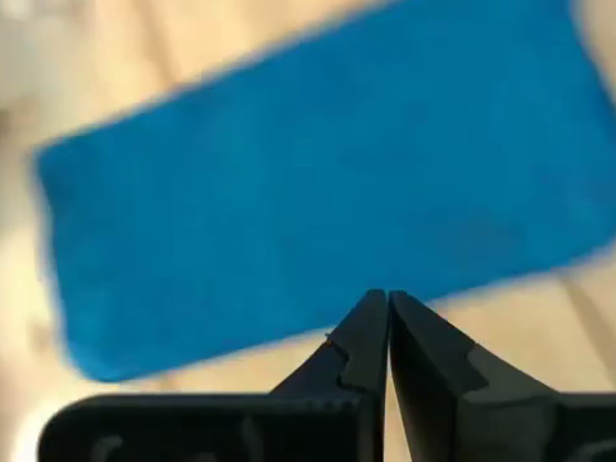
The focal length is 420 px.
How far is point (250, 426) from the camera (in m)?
0.035
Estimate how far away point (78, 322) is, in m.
0.223
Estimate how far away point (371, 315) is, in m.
0.088
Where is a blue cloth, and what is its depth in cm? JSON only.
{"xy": [398, 159], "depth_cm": 19.3}
